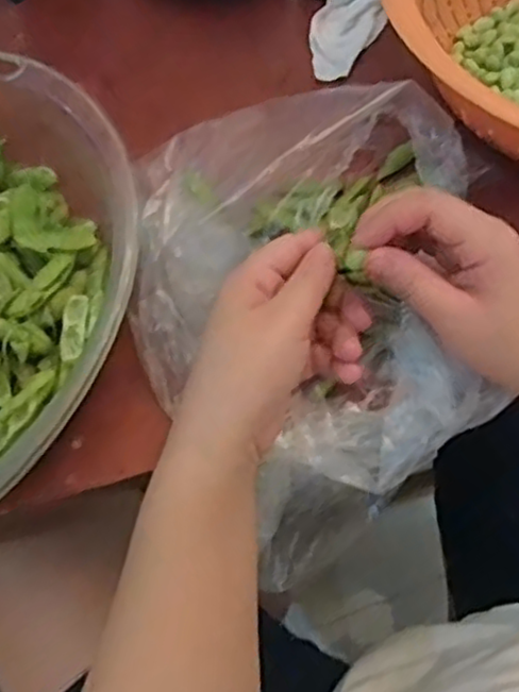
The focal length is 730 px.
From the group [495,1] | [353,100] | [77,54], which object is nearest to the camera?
[353,100]

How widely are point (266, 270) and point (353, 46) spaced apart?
0.215 m

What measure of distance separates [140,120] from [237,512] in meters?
0.291

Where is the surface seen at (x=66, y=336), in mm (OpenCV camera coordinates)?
(-91, -7, 366)

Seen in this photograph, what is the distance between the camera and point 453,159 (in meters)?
0.410

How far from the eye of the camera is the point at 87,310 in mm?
368

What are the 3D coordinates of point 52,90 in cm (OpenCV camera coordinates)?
(-10.8, -13.7, 39.2)

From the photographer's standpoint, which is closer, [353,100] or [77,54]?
[353,100]

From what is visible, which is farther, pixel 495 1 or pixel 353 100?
pixel 495 1

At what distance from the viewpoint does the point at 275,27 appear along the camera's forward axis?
50.3cm

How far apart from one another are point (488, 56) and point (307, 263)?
21.5 cm

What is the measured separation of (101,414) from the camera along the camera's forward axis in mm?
412

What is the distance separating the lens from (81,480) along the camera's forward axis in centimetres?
40.6

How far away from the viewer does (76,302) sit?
1.220ft

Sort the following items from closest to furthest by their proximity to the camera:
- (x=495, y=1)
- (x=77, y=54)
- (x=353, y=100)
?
(x=353, y=100), (x=495, y=1), (x=77, y=54)

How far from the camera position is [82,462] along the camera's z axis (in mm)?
408

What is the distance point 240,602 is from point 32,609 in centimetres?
22.9

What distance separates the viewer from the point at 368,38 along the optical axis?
1.583 ft

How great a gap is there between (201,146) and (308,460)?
18.6 cm

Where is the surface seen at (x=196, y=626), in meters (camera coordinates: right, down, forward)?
(-0.024, 0.114, 0.321)

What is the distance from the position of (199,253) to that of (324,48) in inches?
8.03

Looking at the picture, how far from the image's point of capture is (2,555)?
0.521m
